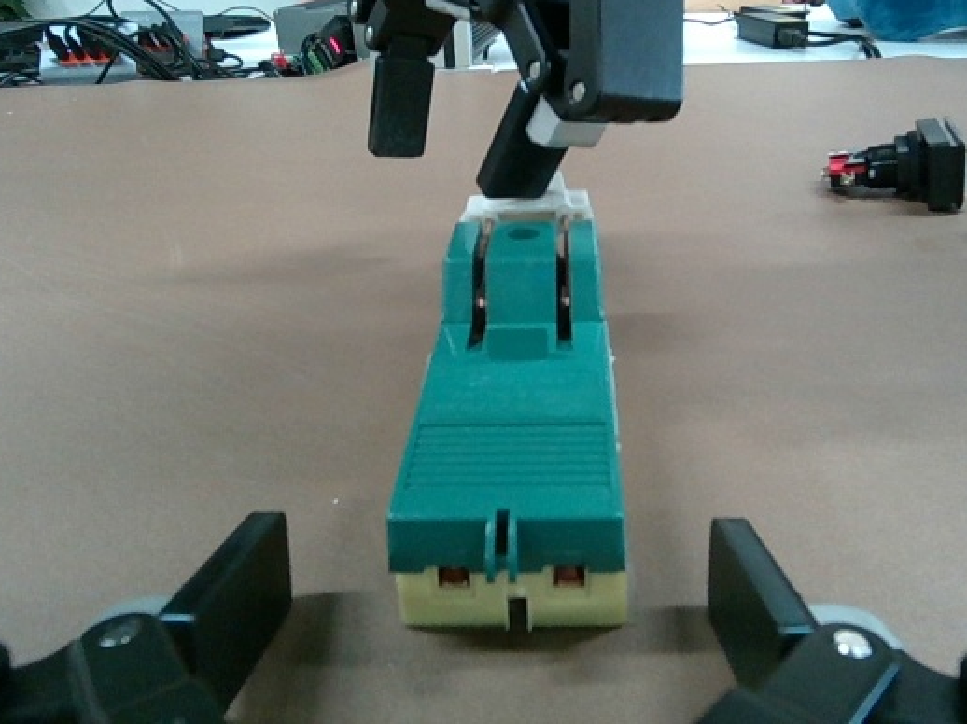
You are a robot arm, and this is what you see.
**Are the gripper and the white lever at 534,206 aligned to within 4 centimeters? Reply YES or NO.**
NO.

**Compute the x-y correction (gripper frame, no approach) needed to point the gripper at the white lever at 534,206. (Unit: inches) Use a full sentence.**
The alignment correction needed for the white lever at 534,206 in the gripper frame is 0.3 inches right and 3.2 inches up.

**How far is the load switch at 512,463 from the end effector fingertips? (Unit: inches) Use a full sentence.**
Measured at the fingertips, my distance to the load switch at 512,463 is 1.6 inches.

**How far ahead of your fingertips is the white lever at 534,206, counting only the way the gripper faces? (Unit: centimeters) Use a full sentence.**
In the gripper's forward direction, the gap from the tips to the white lever at 534,206 measures 6.6 centimeters.

